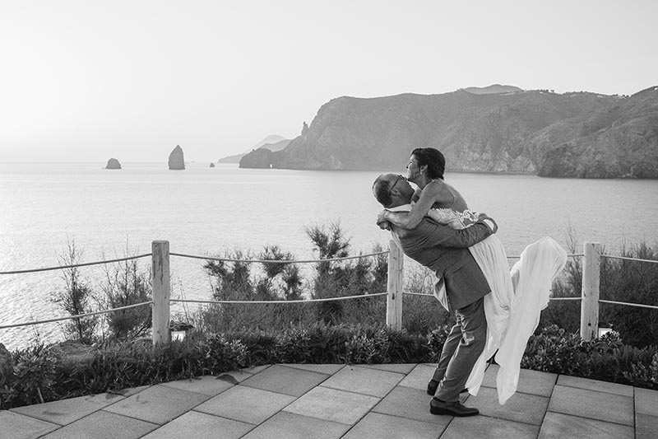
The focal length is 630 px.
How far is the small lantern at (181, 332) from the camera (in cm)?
637.5
